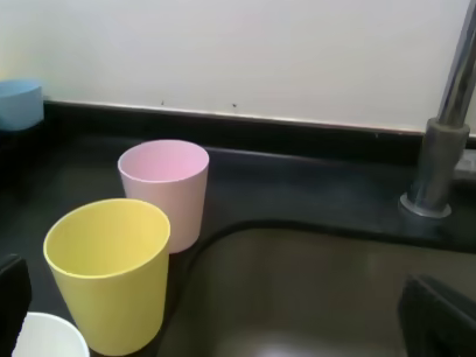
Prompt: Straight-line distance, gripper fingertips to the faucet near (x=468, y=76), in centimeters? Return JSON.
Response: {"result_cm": 34.7}

